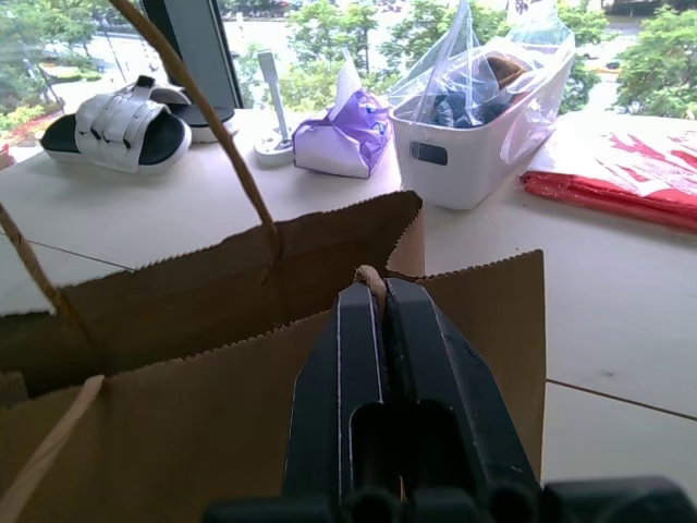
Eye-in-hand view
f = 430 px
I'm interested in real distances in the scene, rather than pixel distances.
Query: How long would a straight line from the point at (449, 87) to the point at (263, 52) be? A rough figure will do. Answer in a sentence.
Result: The distance from the point at (449, 87) to the point at (263, 52) is 236 mm.
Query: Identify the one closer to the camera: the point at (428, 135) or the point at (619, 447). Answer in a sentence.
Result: Between the point at (428, 135) and the point at (619, 447), the lens is nearest to the point at (619, 447).
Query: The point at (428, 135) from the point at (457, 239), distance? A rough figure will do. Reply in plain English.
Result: Straight-line distance, the point at (428, 135) to the point at (457, 239): 98 mm.
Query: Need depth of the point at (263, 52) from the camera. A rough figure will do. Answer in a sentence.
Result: From where the picture was taken, the point at (263, 52) is about 511 mm away.
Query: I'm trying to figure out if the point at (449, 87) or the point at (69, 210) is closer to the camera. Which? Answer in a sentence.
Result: Checking the point at (449, 87) against the point at (69, 210), the one with less depth is the point at (449, 87).
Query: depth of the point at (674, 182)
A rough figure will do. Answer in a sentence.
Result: The range from the camera to the point at (674, 182) is 378 mm.
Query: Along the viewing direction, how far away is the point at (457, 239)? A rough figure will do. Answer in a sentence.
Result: Measured from the camera, the point at (457, 239) is 389 mm away.
